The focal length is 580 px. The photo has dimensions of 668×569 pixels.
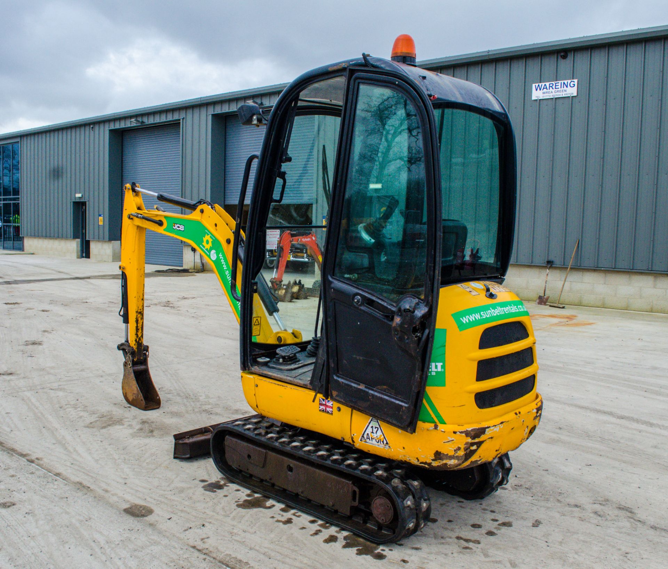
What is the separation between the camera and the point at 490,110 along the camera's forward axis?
370cm

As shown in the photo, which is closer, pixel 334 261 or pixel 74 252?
pixel 334 261

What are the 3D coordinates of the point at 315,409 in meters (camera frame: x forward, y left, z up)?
(3.59, 0.11, -0.77)

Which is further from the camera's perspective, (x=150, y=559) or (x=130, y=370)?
(x=130, y=370)

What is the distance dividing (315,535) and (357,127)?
2.40 meters

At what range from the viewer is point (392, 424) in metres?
3.13

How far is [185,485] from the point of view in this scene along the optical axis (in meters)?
4.11

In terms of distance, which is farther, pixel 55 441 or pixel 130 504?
pixel 55 441

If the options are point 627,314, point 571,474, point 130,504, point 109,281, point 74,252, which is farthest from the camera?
point 74,252

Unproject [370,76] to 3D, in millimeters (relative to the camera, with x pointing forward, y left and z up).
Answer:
(3234, -205, 1161)

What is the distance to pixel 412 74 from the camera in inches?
123

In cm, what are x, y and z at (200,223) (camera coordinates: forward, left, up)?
(473, 109, 50)

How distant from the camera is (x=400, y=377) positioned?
3111 mm

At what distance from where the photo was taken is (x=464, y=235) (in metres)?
3.52

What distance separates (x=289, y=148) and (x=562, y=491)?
313cm

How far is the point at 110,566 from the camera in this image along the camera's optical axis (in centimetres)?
312

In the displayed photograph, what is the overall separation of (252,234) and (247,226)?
0.06m

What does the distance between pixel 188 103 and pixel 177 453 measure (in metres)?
20.4

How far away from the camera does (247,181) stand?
12.8ft

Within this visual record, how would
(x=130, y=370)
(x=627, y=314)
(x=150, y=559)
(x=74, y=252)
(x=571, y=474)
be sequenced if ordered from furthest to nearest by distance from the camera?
(x=74, y=252) → (x=627, y=314) → (x=130, y=370) → (x=571, y=474) → (x=150, y=559)

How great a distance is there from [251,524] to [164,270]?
63.8 ft

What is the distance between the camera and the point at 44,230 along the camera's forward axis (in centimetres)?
2941

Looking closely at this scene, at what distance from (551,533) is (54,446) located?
3805 mm
